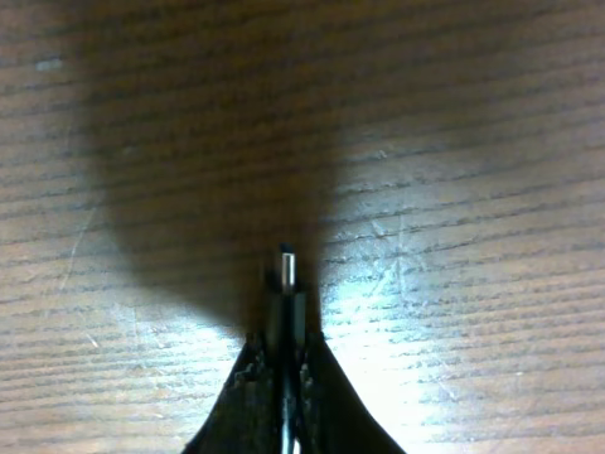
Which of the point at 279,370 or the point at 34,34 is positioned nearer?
the point at 34,34

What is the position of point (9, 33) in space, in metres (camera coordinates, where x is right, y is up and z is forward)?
(-0.045, 0.030, 0.059)

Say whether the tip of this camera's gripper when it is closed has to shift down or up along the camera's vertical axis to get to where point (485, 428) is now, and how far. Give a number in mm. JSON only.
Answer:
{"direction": "down", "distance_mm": 20}

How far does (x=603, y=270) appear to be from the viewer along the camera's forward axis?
0.089 metres

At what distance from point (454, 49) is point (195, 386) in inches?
3.56

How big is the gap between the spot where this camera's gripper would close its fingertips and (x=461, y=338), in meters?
0.044

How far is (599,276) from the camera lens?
0.294ft

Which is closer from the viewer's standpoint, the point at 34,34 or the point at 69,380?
the point at 34,34

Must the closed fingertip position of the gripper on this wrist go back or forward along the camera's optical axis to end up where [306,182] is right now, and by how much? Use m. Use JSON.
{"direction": "back", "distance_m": 0.020}

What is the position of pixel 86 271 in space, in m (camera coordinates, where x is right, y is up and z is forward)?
(-0.045, -0.009, 0.081)

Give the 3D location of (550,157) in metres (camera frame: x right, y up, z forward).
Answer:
(0.044, 0.012, 0.076)

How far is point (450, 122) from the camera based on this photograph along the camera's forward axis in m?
0.071

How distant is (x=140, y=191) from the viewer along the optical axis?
7.3 centimetres

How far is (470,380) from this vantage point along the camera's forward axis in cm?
10.3

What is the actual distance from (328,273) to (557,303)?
2.03 inches

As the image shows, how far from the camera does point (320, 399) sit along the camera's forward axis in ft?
0.222

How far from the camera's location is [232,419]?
0.210 feet

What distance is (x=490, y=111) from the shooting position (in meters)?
0.071

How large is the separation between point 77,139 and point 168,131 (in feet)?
0.052

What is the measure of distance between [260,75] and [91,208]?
0.132 feet

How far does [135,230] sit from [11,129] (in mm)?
27

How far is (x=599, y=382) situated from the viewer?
0.349 ft

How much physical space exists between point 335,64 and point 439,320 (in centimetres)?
6.0

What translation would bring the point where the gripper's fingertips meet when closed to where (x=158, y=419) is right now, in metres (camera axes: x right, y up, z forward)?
(-0.031, -0.016, 0.010)
